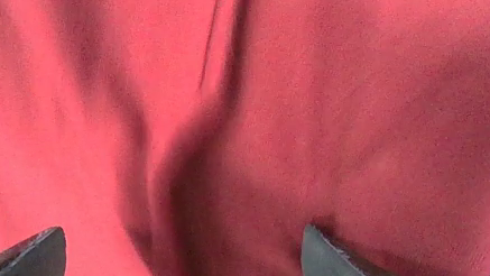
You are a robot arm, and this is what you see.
The approach-axis offset between the TCP and the cloth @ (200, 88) is 3 cm.
